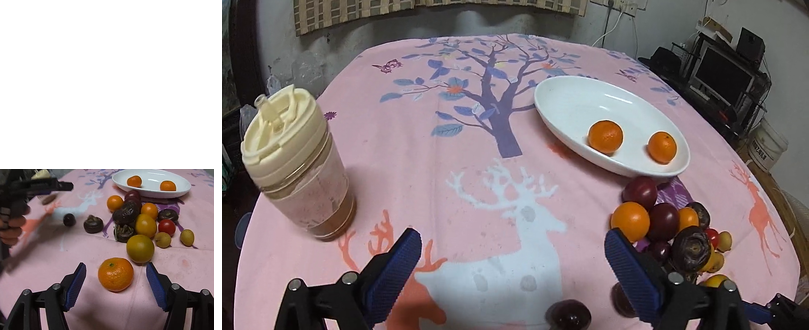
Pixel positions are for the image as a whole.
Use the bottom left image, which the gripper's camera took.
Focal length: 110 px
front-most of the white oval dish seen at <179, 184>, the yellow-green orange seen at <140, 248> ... yellow-green orange
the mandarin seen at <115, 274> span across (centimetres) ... 4.2
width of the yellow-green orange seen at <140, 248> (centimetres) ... 3.7
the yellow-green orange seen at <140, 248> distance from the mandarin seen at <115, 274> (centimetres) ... 4.4
